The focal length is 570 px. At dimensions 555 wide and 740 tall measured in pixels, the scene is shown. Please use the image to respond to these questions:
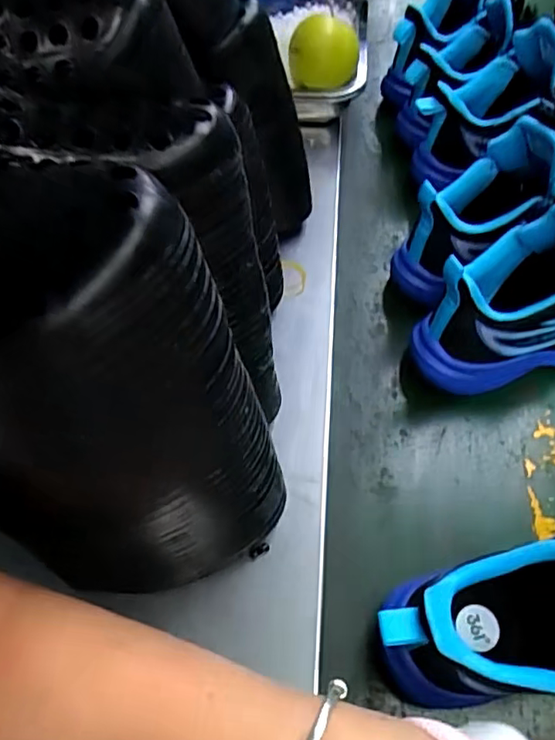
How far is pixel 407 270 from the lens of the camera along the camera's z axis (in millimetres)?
517

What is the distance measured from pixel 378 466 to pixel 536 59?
1.454 feet

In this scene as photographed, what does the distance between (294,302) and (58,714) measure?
37.1cm

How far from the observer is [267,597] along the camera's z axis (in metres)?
0.37

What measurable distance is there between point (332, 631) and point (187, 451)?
200mm

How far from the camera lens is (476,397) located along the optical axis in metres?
0.48

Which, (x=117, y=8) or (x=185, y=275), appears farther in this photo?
(x=117, y=8)

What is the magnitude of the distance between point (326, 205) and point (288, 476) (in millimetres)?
317

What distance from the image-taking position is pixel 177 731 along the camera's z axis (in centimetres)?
22.5

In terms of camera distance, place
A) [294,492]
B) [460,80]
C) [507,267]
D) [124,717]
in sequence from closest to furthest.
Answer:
[124,717] → [294,492] → [507,267] → [460,80]

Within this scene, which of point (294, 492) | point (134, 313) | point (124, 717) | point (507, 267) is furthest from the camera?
point (507, 267)

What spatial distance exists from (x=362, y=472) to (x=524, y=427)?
0.14m

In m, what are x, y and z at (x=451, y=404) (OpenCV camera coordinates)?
(0.149, 0.030, 0.480)

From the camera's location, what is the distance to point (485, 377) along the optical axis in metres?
0.46

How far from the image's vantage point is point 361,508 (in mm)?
426

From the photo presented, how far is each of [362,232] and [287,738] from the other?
0.51 meters

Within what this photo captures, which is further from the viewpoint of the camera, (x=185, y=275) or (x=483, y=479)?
(x=483, y=479)

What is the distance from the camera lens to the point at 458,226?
47.7cm

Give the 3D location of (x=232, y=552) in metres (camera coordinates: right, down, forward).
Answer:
(-0.029, 0.118, 0.363)

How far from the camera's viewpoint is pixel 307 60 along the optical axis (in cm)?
63.1

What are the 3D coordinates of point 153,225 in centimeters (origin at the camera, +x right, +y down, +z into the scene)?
(-4.3, -5.1, 20.1)

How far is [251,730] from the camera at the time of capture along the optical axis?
0.22 m

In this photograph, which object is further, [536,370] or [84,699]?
[536,370]
